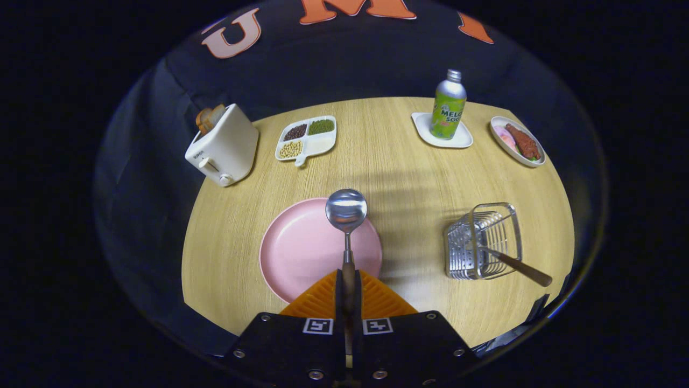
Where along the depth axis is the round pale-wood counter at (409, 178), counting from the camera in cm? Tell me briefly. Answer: 31.6 centimeters from the camera.
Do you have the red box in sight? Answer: no
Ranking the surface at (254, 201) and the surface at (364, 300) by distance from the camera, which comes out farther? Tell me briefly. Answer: It's the surface at (254, 201).
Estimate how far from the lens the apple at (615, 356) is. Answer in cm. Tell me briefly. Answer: I can't tell, because I don't see any apple.
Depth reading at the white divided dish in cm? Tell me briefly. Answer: About 40.4 centimeters from the camera.
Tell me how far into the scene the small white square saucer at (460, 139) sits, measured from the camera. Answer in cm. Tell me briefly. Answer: That's 32.9 centimeters.
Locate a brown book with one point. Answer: The camera can't see the brown book from here.
